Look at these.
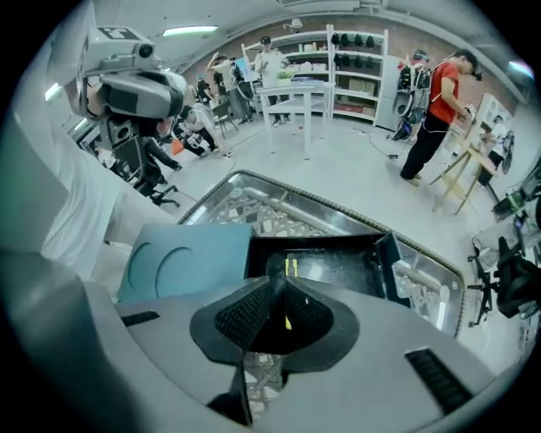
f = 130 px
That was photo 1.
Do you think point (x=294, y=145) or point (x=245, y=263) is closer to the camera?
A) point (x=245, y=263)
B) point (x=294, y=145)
A

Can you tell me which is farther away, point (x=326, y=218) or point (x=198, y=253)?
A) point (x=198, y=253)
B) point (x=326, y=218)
B

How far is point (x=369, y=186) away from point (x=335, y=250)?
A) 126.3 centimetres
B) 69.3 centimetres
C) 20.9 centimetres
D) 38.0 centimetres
A

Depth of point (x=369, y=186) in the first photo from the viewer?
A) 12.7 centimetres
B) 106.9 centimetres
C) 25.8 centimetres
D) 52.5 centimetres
B

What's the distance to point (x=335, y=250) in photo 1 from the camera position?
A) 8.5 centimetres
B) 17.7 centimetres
B

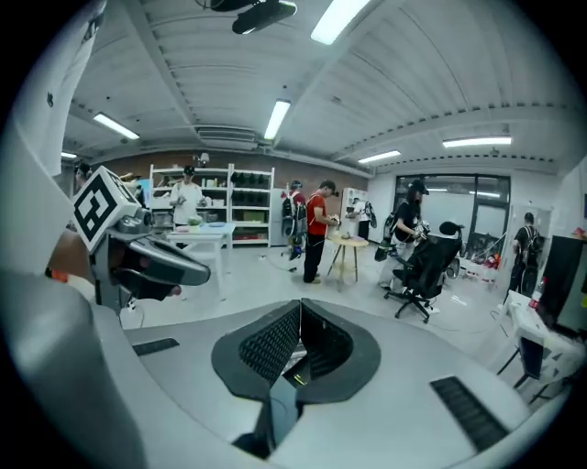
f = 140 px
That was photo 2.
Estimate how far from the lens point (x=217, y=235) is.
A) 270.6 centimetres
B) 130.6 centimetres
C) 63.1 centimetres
B

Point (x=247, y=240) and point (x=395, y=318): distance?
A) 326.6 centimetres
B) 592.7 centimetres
A

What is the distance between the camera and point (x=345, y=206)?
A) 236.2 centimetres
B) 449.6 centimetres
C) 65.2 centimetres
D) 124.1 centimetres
B

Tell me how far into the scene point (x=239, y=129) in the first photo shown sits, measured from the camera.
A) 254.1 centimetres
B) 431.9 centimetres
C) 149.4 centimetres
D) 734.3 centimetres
A

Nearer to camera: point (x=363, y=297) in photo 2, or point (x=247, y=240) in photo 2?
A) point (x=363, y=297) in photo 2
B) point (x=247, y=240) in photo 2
A

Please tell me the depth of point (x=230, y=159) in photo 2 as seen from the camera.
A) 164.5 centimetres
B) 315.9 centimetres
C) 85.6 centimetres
B

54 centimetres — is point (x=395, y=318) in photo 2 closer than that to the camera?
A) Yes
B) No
B

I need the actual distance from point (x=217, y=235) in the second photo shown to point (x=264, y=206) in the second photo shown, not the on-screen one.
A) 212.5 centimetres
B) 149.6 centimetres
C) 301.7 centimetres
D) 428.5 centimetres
A

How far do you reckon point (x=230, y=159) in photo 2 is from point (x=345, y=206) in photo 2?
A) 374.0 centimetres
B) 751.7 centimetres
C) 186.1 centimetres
A

